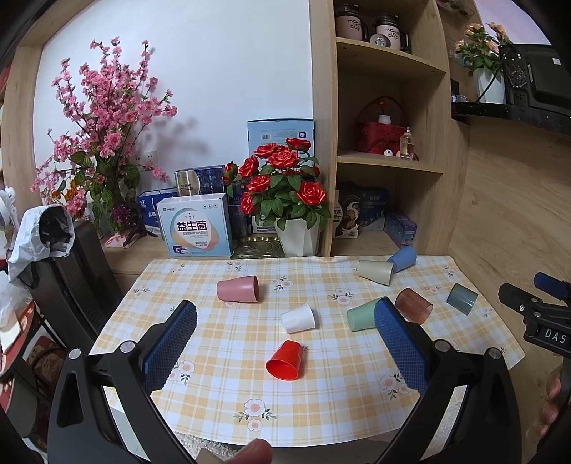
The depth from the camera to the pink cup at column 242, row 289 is 54.6cm.
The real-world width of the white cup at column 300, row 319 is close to 6.9cm.
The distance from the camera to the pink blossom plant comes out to 61.0cm.
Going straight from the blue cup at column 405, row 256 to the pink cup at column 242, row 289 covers 53.6cm.
